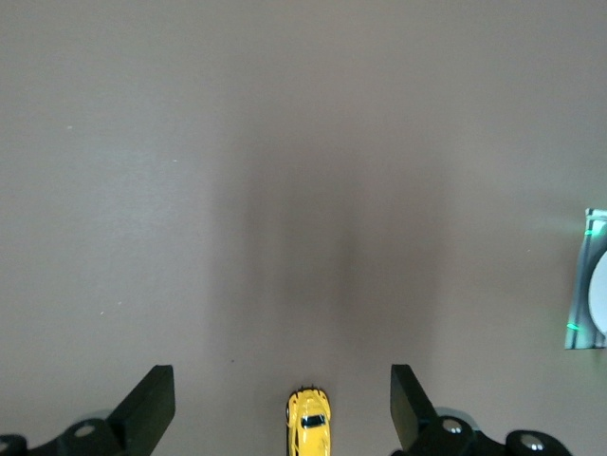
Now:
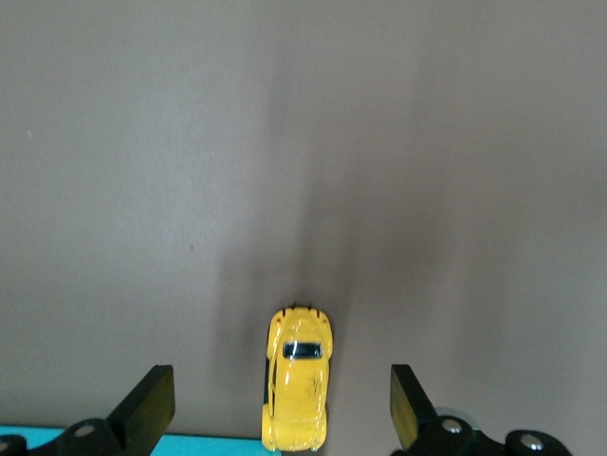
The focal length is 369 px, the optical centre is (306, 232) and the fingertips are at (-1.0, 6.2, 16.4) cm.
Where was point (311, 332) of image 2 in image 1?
[316, 407]
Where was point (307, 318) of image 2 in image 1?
[313, 397]
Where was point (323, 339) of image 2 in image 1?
[325, 410]
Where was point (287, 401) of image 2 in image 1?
[307, 454]
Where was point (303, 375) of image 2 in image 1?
[315, 437]
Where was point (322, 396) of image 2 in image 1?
[328, 449]
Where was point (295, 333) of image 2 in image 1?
[306, 410]
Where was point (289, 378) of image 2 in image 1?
[306, 438]
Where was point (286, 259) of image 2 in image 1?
[295, 356]
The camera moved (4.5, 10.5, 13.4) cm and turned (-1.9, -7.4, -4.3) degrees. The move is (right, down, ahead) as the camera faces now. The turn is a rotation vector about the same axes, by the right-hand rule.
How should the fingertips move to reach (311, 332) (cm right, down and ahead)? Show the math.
In image 1: (316, 407)
Lens distortion: small
With the camera's turn undone = (316, 407) rotated by (1.9, 7.4, 4.3) degrees = (351, 396)
Shift in y = 396 - 332 = 64 px
Pixels from centre = 396 - 232 = 164 px
Depth = (focal length * move down - pixels from centre * move ahead) / shift = (369 * 10.5 - 164 * 13.4) / 64 = (3874.5 - 2197.6) / 64 = 1676.9 / 64 = 26.2 cm
Right of the camera = (x - centre x) * depth / focal length = (311 - 306) * 26.2 / 369 = 0.4 cm
Down from the camera = (y - centre y) * depth / focal length = (332 - 232) * 26.2 / 369 = 7.1 cm
Offset = (right, down, depth) - fingertips = (0.4, 7.1, 26.2) - (-1.0, 6.2, 16.4) = (1.4, 0.9, 9.8) cm
Would closing now pinch that exact spot? no
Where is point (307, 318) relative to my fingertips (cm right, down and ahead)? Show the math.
In image 1: (313, 397)
Lens distortion: small
With the camera's turn undone = (313, 397) rotated by (1.9, 7.4, 4.3) degrees = (349, 386)
Shift in y = 386 - 318 = 68 px
Pixels from centre = 386 - 232 = 154 px
Depth = (focal length * move down - pixels from centre * move ahead) / shift = (369 * 10.5 - 154 * 13.4) / 68 = (3874.5 - 2063.6) / 68 = 1810.9 / 68 = 26.6 cm
Right of the camera = (x - centre x) * depth / focal length = (307 - 306) * 26.6 / 369 = 0.1 cm
Down from the camera = (y - centre y) * depth / focal length = (318 - 232) * 26.6 / 369 = 6.2 cm
Offset = (right, down, depth) - fingertips = (0.1, 6.2, 26.6) - (-1.0, 6.2, 16.4) = (1.1, 0.0, 10.2) cm
Would closing now pinch that exact spot? no
